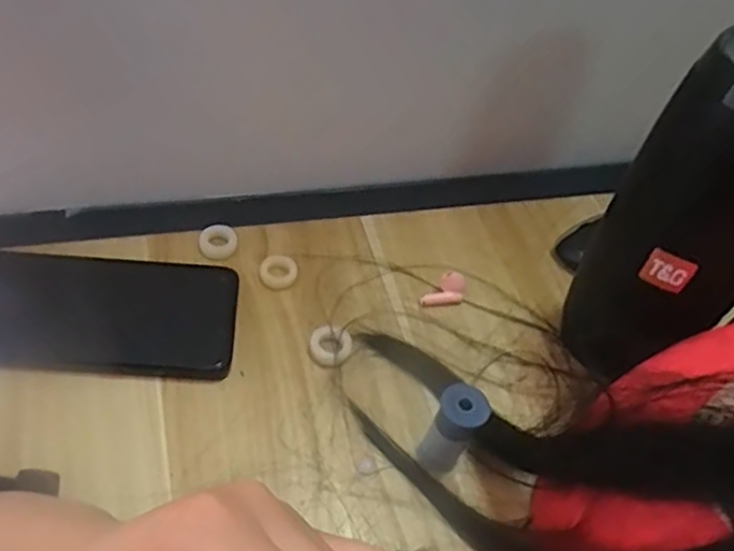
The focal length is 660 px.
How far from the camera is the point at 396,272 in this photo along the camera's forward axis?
16.43 inches

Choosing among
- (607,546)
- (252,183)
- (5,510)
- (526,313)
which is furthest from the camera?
(252,183)

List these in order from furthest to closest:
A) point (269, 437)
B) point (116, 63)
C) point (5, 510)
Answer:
point (269, 437) > point (116, 63) > point (5, 510)

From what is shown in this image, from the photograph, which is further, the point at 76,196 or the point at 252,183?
the point at 252,183

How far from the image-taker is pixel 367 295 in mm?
401

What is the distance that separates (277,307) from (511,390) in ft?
0.46

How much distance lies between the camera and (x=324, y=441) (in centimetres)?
33.4

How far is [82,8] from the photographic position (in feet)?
0.81

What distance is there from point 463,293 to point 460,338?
3.1 centimetres

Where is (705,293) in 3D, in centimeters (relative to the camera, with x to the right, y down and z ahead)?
(15.6, 1.0, 33.1)

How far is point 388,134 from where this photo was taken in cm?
46.9

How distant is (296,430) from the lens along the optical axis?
0.34 meters

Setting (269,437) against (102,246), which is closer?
(269,437)

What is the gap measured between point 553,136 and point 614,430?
0.28m

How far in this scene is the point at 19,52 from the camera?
10.09 inches

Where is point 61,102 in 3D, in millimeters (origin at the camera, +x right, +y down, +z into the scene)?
(-149, -84, 309)

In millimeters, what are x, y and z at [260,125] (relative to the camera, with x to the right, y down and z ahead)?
(-67, -94, 412)

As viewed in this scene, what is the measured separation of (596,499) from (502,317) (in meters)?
0.15

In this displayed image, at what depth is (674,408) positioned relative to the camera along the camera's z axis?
253 mm

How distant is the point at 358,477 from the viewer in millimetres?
325

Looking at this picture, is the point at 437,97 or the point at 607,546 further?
the point at 437,97

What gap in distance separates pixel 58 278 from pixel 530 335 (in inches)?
11.00

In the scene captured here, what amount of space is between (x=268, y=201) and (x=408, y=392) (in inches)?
6.34
